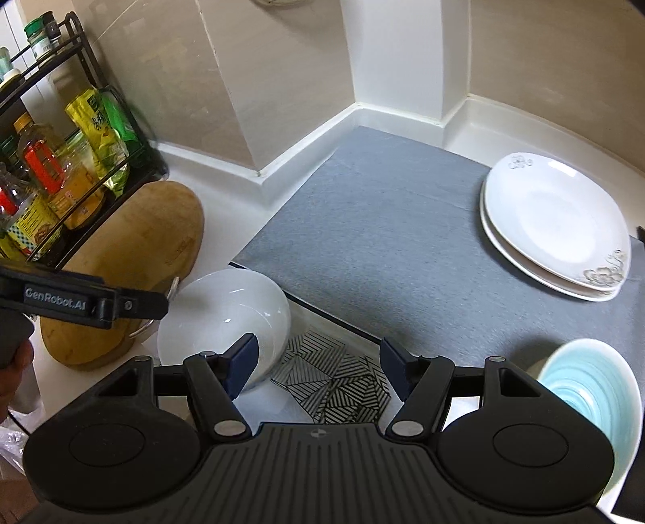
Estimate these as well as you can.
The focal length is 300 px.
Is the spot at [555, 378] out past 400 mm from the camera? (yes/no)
No
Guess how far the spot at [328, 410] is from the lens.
223 mm
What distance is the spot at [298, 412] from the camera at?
223 mm
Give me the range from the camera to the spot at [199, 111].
310 mm
